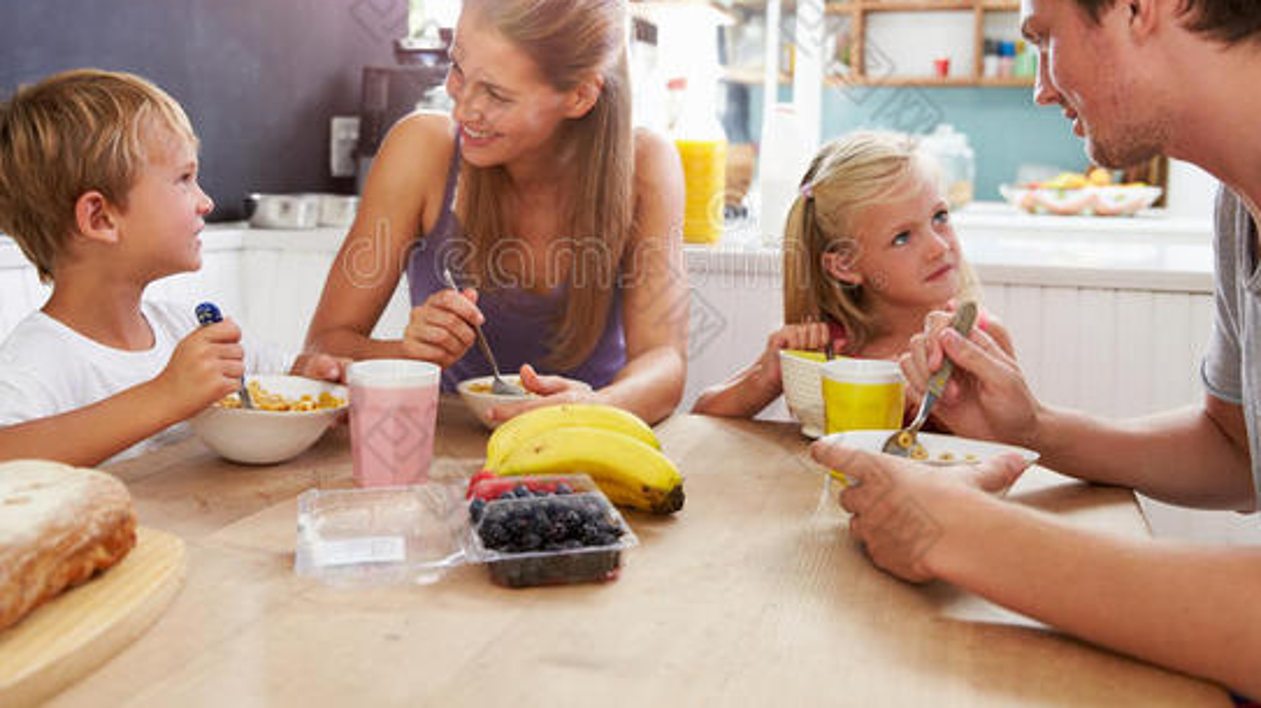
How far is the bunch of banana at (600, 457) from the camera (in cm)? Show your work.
Endpoints: (490, 436), (684, 486)
Actual span ≈ 18.6 cm
Span in the image = √((684 − 490)² + (486 − 436)²) = 200 px
Focal length ≈ 1070 px
Distance = focal length × actual span ÷ span in the image = 1070 × 18.6 ÷ 200 = 99.5 cm
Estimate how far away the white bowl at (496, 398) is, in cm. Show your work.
Endpoints: (466, 408), (519, 375)
Actual span ≈ 7.5 cm
Span in the image = √((519 − 466)² + (408 − 375)²) = 62 px
Distance = focal length × actual span ÷ span in the image = 1070 × 7.5 ÷ 62 = 129.4 cm
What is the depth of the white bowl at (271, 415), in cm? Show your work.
Endpoints: (224, 460), (332, 383)
Actual span ≈ 13.8 cm
Span in the image = √((332 − 224)² + (460 − 383)²) = 133 px
Distance = focal length × actual span ÷ span in the image = 1070 × 13.8 ÷ 133 = 111.0 cm
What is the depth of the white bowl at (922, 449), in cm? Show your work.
Endpoints: (828, 435), (1036, 463)
Actual span ≈ 20.9 cm
Span in the image = √((1036 − 828)² + (463 − 435)²) = 210 px
Distance = focal length × actual span ÷ span in the image = 1070 × 20.9 ÷ 210 = 106.5 cm
